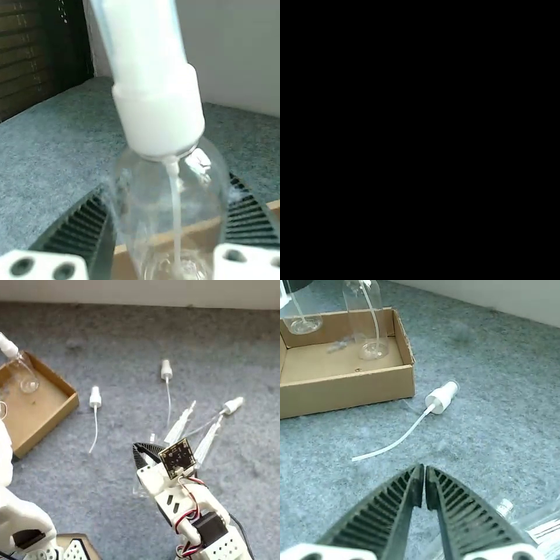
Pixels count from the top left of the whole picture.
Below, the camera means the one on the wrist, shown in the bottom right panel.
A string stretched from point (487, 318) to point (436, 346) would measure twelve centimetres.
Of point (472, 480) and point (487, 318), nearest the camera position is point (472, 480).
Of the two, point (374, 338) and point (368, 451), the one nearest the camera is point (368, 451).
